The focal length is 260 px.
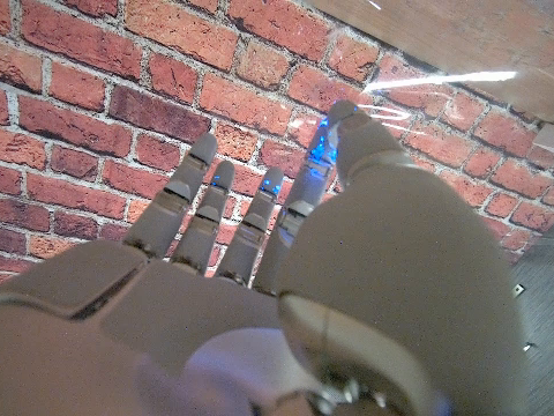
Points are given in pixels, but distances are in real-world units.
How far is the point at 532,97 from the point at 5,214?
1037 mm

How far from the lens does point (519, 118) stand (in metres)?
0.647

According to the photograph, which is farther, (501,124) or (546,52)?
(501,124)

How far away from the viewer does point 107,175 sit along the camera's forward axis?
48.6 centimetres

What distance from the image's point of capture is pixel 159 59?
42.8 centimetres

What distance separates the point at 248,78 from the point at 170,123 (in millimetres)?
166

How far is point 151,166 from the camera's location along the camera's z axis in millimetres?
500

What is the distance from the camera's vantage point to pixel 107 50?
0.406m

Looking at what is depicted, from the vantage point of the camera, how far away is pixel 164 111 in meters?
0.461

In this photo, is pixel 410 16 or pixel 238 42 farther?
pixel 238 42

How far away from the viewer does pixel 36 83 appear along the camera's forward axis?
0.397 m

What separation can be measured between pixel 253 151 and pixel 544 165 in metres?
0.737

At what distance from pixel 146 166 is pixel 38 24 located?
0.824 ft

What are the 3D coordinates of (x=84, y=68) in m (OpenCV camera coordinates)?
(-0.328, -0.219, 0.408)

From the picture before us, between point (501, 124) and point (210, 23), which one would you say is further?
point (501, 124)

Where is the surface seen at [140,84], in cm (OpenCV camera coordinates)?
(-24.5, -20.2, 43.7)

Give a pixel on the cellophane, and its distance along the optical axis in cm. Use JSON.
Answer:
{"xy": [441, 79], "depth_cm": 56.1}

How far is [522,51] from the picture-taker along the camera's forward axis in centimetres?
36.6
